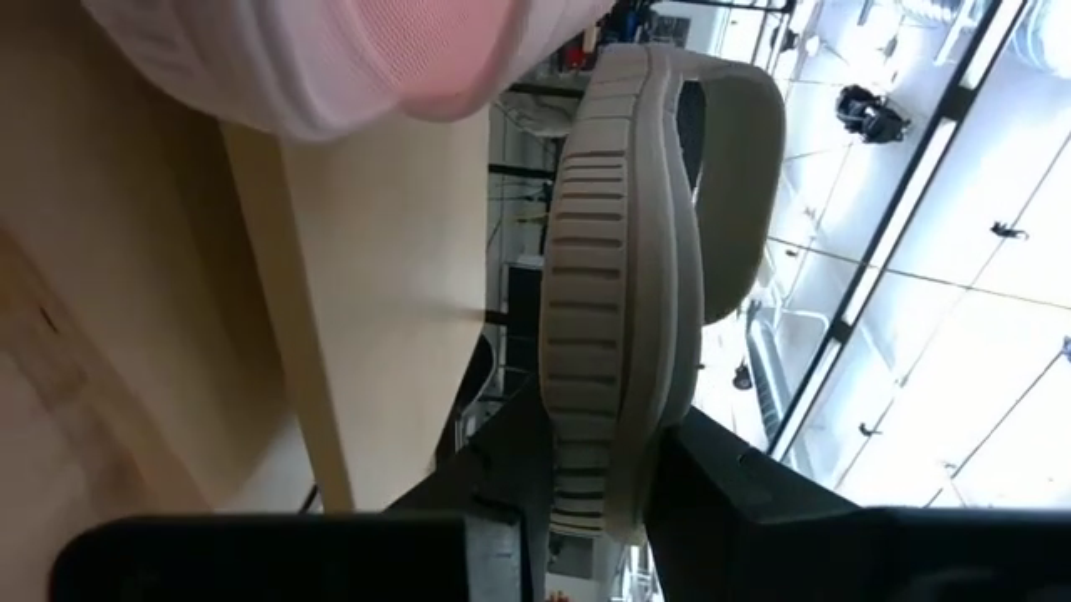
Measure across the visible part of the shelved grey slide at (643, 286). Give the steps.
Actual size ~ 9.5 cm
Edges: (588, 536), (695, 54)
Apparent size = sqrt((695 - 588)**2 + (536 - 54)**2) = 494 px
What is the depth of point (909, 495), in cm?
323.5
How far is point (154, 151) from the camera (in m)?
0.13
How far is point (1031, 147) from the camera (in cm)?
256.3
